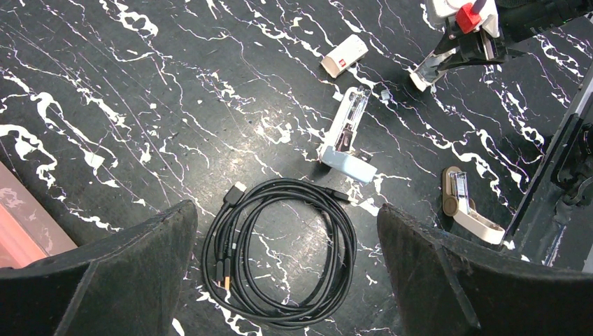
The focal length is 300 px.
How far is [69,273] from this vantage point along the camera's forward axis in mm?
64

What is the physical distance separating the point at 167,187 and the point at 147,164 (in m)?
0.032

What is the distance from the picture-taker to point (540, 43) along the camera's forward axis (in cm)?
48.5

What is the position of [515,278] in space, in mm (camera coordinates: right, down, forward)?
(44, 21, 59)

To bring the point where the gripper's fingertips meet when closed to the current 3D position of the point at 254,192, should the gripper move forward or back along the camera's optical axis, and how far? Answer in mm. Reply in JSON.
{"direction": "forward", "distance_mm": 178}

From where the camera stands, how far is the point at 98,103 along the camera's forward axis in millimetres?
311

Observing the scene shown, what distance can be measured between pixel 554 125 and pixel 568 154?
0.156ft

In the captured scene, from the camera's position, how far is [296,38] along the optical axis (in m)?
0.378

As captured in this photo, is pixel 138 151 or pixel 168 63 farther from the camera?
pixel 168 63

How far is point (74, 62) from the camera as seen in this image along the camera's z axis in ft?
1.023

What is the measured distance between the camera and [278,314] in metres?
0.320

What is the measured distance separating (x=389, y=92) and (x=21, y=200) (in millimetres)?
419

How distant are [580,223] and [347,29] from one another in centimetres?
44.5

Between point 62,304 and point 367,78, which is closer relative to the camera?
point 62,304

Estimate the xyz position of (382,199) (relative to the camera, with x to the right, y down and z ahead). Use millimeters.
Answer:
(112, 35, 371)

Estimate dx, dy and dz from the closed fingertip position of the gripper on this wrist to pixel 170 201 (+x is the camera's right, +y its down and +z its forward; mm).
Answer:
(-123, 14, 164)

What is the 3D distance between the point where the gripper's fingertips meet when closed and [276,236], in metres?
0.192

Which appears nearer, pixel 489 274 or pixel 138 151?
pixel 489 274

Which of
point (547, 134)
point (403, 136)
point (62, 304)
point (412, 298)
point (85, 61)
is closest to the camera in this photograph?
point (62, 304)

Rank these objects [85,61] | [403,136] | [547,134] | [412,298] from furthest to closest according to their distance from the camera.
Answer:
1. [547,134]
2. [403,136]
3. [85,61]
4. [412,298]

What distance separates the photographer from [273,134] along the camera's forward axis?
35.1 cm

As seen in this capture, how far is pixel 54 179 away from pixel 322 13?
1.182ft

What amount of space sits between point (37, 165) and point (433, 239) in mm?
350

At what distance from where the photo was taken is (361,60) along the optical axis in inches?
15.61

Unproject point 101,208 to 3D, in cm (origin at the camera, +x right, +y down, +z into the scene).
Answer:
(-18.7, 3.7, 29.6)

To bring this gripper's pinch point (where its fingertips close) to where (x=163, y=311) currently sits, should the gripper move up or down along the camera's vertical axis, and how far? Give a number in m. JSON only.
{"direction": "down", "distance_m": 0.034}

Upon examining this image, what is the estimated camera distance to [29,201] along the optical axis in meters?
0.276
